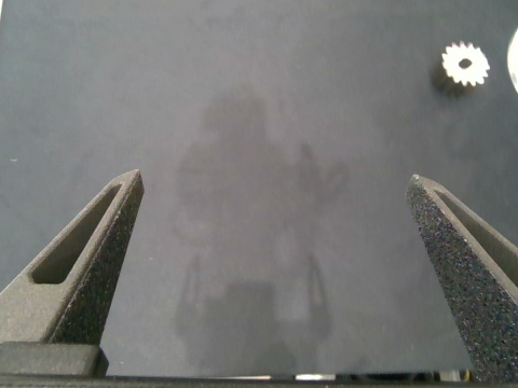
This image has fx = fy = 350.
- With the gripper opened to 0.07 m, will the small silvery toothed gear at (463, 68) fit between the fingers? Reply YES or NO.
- YES
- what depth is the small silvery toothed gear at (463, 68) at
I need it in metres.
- about 0.328 m
